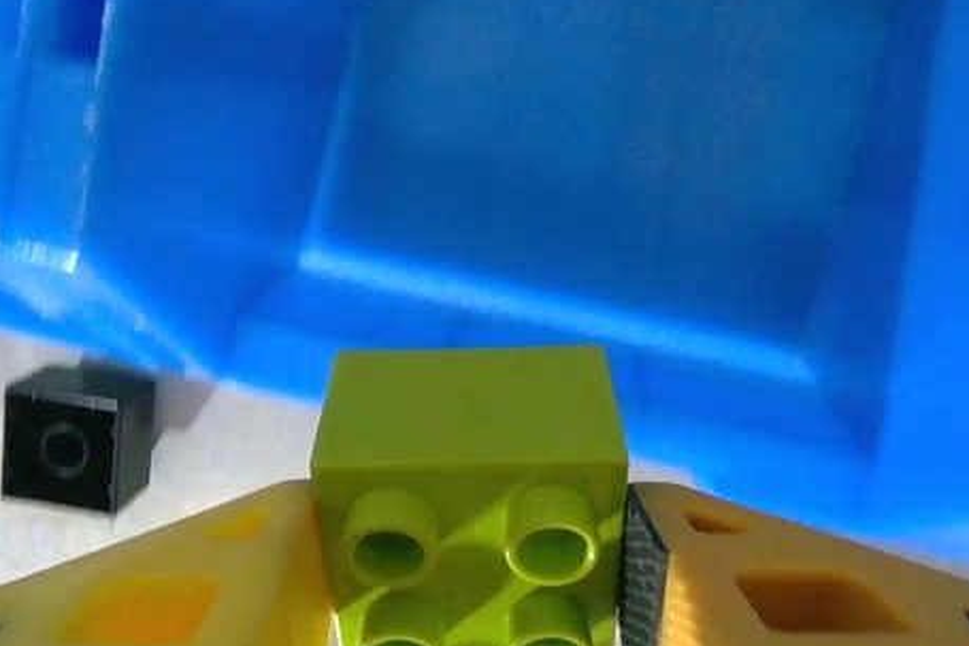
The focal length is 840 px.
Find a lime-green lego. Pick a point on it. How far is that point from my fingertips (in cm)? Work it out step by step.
Where the fingertips would meet: at (478, 529), depth ≈ 9.3 cm
Lime-green lego: at (467, 467), depth ≈ 8.3 cm
Ahead = object depth − fingertip depth = 8.3 − 9.3 = -1.0 cm
Right of the fingertips ≈ -0.1 cm
Down from the fingertips ≈ -1.0 cm
Straight-line distance = √(ahead² + right² + down²) = √((-1.0)² + (-0.1)² + (-1.0)²) = 1.4 cm
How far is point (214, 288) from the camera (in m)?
0.158
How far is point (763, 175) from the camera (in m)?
0.202
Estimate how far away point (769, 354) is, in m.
0.205
